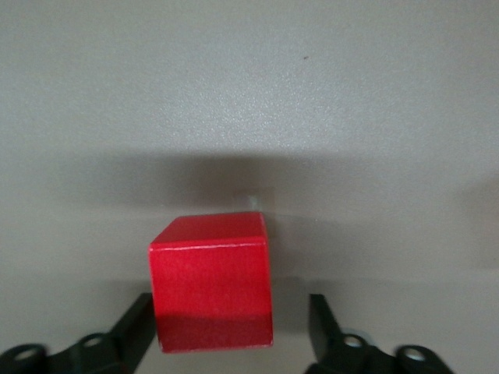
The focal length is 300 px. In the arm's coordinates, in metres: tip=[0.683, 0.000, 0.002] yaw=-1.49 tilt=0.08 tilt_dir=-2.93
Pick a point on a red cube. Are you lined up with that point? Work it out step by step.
Red cube: pixel (212, 282)
Where the gripper would land: (232, 304)
Error right in the image ≈ -0.005 m
Error up in the image ≈ 0.032 m
Image right, in the arm's axes = (cos(yaw), sin(yaw)) = (cos(-1.49), sin(-1.49)) = (0.081, -0.997)
Image up, in the arm's axes = (-sin(yaw), cos(yaw)) = (0.997, 0.081)
Move = error right * image right + error up * image up = -0.005 * (0.081, -0.997) + 0.032 * (0.997, 0.081) = (0.031, 0.008) m
New position = tip + move = (0.683, 0.000) + (0.031, 0.008) = (0.714, 0.008) m
Length of the move = sqrt(0.031^2 + 0.008^2) = 0.032 m
Lined up (within 0.02 m)? 0.032 >= 0.02, so no
